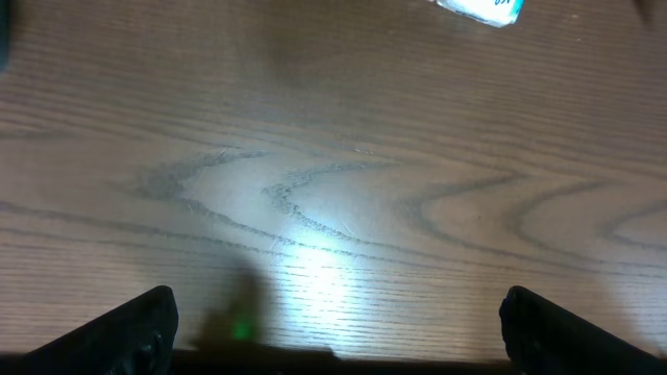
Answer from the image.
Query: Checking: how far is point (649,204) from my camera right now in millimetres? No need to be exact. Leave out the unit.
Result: 310
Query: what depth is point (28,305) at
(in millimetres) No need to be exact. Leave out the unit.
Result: 277
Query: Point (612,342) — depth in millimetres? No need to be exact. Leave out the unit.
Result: 63
